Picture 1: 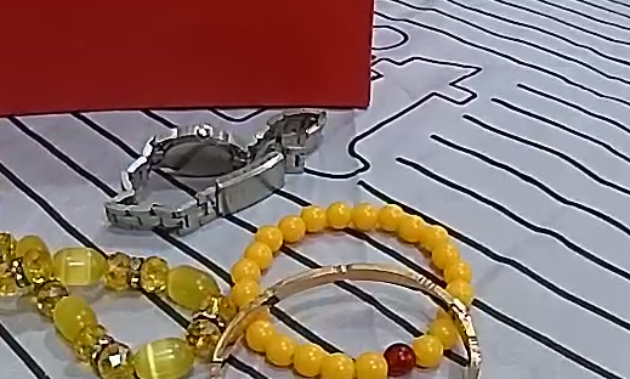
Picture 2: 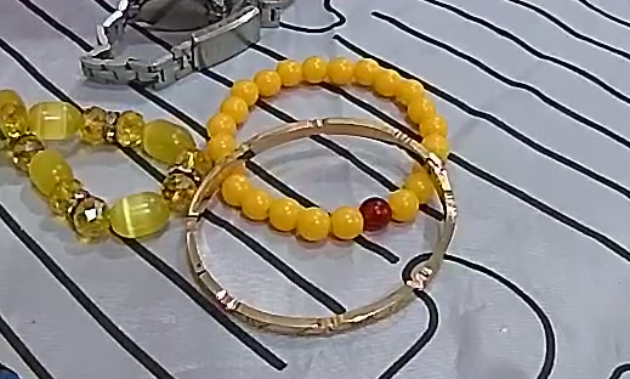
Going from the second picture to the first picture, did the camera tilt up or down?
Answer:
up
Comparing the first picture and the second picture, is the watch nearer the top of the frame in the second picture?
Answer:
yes
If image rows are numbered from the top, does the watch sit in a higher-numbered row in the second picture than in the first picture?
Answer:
no
